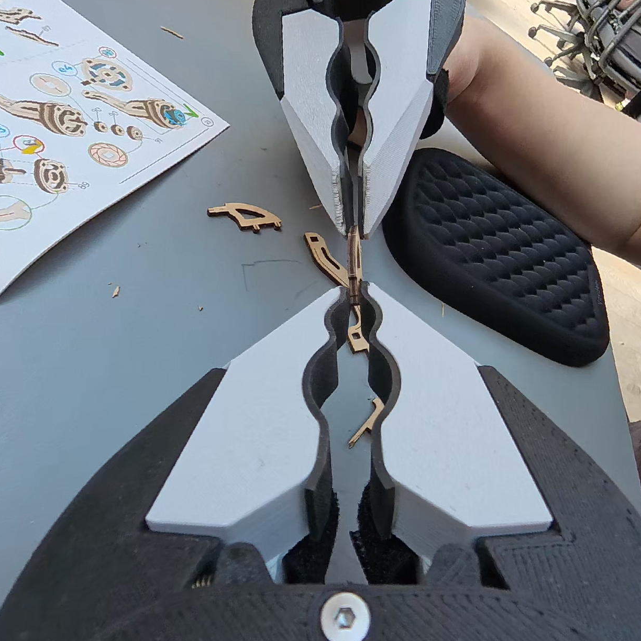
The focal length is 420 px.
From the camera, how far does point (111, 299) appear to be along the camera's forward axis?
171mm

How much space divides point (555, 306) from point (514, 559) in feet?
0.794

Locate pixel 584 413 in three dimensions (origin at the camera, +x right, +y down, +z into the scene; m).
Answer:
(0.168, 0.059, 0.252)

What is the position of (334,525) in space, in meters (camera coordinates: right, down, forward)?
(0.006, 0.079, 0.162)

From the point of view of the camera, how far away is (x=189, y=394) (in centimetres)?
9.2

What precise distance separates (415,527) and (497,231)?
25.3 cm

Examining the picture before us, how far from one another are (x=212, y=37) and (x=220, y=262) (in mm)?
168

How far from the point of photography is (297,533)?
0.240 ft

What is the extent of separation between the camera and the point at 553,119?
0.973 ft

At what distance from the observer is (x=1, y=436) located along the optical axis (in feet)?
0.453

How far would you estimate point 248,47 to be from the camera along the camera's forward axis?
28.4cm

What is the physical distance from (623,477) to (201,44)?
0.366 metres

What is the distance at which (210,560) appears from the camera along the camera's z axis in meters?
0.062

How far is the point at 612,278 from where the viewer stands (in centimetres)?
190.0

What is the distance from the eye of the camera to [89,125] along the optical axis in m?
0.201

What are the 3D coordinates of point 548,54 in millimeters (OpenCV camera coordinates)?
(1736, -2013, 3089)
